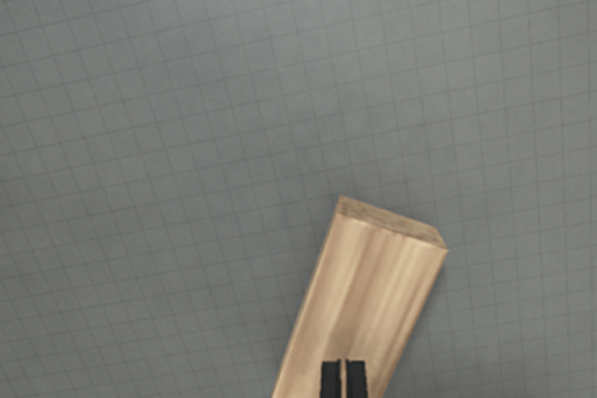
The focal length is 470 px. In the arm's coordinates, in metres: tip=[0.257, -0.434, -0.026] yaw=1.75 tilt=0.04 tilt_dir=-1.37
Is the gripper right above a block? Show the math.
Block: pixel (356, 307)
Spot straight below the gripper: (346, 339)
Gap right in the image: about 0.003 m
Gap up in the image: about 0.011 m
Image right, in the arm's axes = (cos(yaw), sin(yaw)) = (cos(1.75), sin(1.75)) = (-0.178, 0.984)
Image up, in the arm's axes = (-sin(yaw), cos(yaw)) = (-0.984, -0.178)
Move = gap right * image right + gap up * image up = 0.003 * (-0.178, 0.984) + 0.011 * (-0.984, -0.178) = (-0.011, 0.001) m
Target = tip + move = (0.257, -0.434) + (-0.011, 0.001) = (0.246, -0.433) m
Distance to move = sqrt((-0.011)^2 + 0.001^2) = 0.011 m
Lined up (within 0.02 m)? 0.011 < 0.02, so yes
